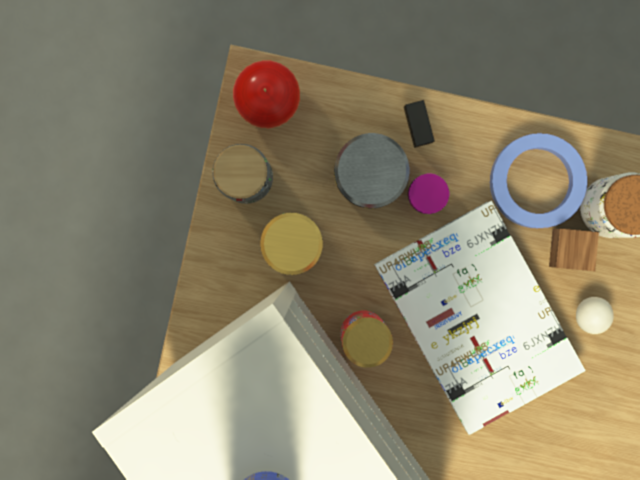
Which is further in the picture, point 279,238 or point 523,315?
point 523,315

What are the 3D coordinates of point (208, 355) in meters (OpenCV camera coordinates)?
(-0.083, 0.086, 0.912)

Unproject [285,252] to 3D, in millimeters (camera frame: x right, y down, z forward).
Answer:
(-37, 13, 1293)

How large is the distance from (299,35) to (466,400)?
1.156m

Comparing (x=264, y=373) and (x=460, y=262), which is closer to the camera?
(x=264, y=373)

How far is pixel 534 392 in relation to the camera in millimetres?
1379

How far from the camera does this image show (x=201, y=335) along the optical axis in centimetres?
141.5

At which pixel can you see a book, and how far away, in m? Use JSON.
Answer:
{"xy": [479, 317], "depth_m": 1.379}

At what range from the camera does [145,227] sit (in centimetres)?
235.9

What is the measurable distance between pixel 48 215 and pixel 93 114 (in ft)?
0.701

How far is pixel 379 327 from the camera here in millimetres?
1281

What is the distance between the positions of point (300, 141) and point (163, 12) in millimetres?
1037

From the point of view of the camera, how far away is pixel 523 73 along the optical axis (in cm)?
236.0

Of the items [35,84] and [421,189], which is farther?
[35,84]

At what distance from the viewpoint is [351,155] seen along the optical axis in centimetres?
138.0

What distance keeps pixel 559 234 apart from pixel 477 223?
3.63 inches

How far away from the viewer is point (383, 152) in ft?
4.528

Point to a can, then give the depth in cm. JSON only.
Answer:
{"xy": [371, 170], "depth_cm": 138.0}

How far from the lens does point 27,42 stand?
235.9 centimetres
